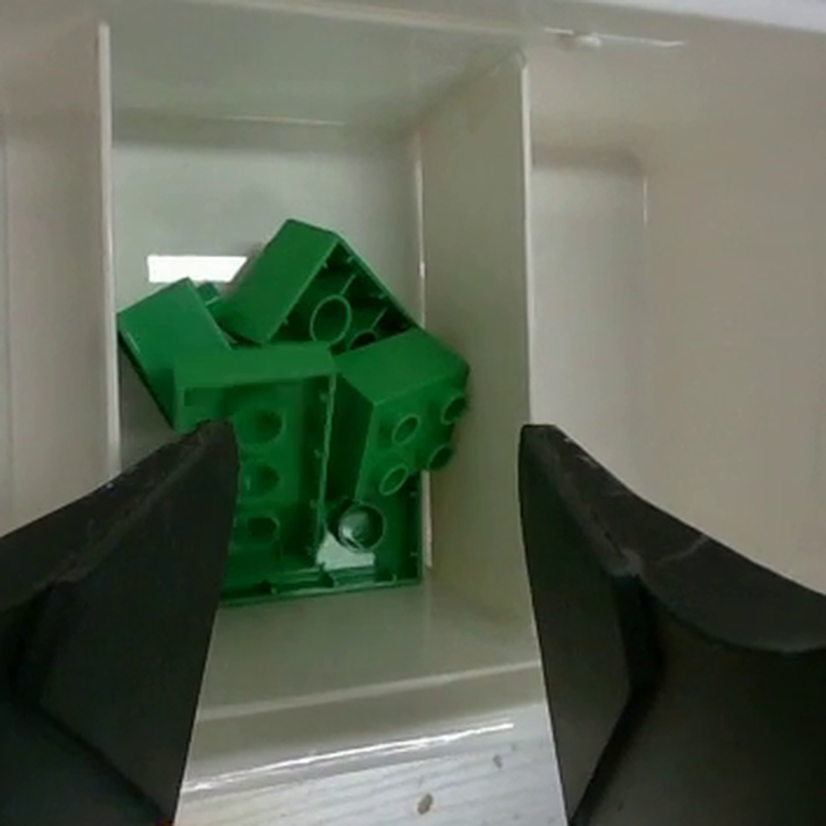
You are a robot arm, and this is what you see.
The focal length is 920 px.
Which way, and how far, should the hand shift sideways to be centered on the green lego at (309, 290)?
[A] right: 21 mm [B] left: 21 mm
B
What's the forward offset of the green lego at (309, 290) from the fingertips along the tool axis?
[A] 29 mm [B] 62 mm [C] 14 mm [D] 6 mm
B
